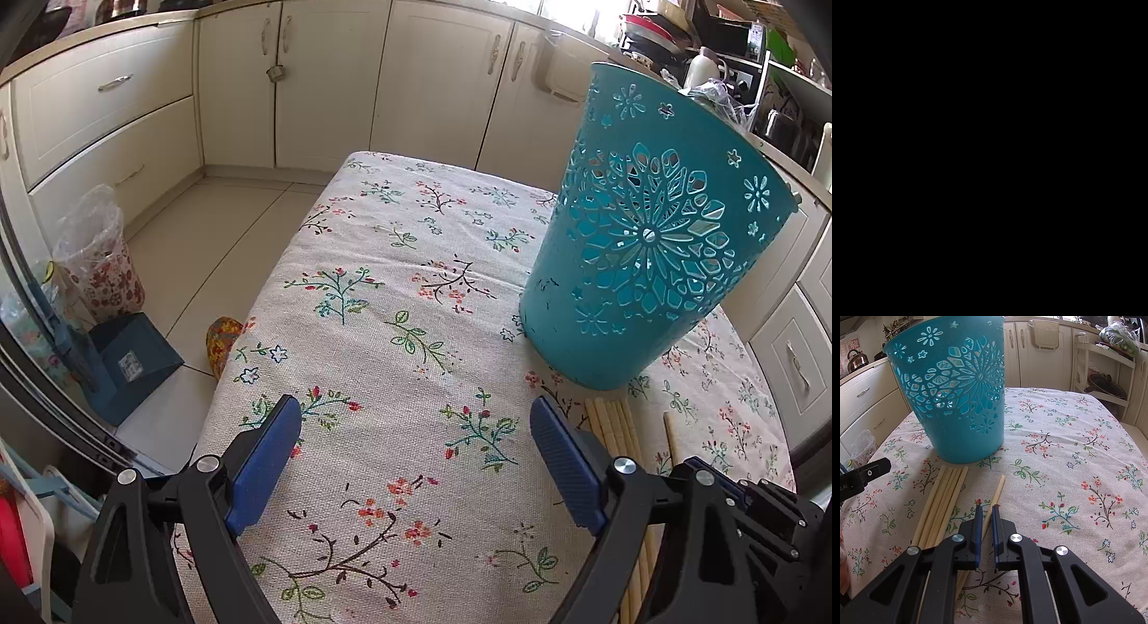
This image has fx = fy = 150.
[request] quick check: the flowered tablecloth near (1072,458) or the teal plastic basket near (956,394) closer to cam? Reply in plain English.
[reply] the teal plastic basket
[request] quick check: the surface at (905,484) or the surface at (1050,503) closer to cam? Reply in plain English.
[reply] the surface at (1050,503)
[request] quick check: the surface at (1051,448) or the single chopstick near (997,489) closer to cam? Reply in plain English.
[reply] the single chopstick near (997,489)
